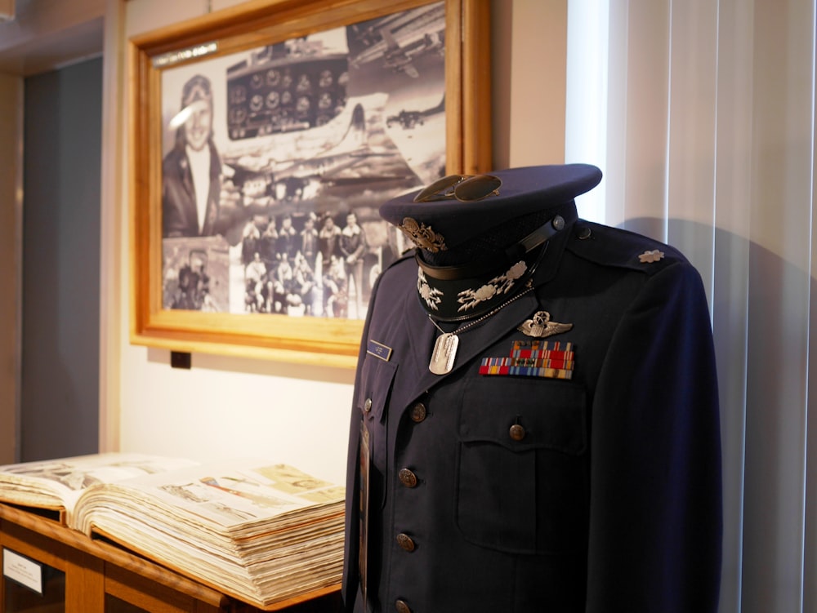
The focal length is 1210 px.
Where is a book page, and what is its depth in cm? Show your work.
Position in the image: (225, 494)
Endpoints: (82, 504), (342, 491)
Size in the image = √((342 − 82)² + (504 − 491)²) = 260 px
Actual size ≈ 38.2 cm
Depth = focal length × actual size / size in the image = 1210 × 38.2 / 260 = 177.8 cm
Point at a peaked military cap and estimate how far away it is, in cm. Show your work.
Position in the image: (486, 233)
Endpoints: (419, 272), (597, 169)
Size in the image = √((597 − 419)² + (272 − 169)²) = 206 px
Actual size ≈ 23.9 cm
Depth = focal length × actual size / size in the image = 1210 × 23.9 / 206 = 140.4 cm
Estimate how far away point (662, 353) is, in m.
1.319
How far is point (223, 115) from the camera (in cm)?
214.1
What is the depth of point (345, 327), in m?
1.923
